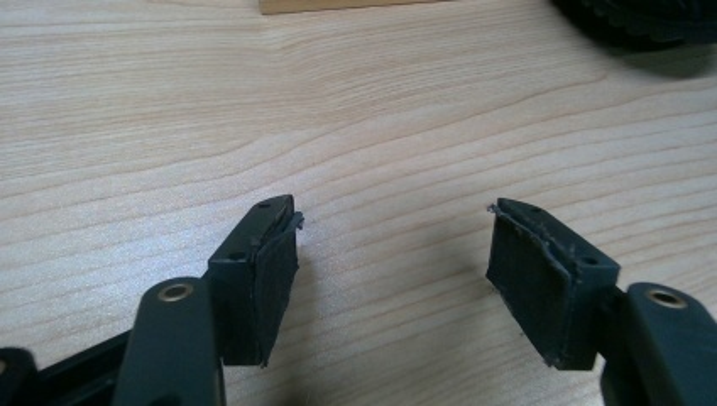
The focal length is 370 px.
The point located at (651, 22) — depth?

About 15.0 centimeters.

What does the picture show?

An open black two-fingered gripper above a light wood-grain surface, with the edge of a wooden item and part of a black ridged object at the top.

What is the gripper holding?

Nothing; it's open and empty.

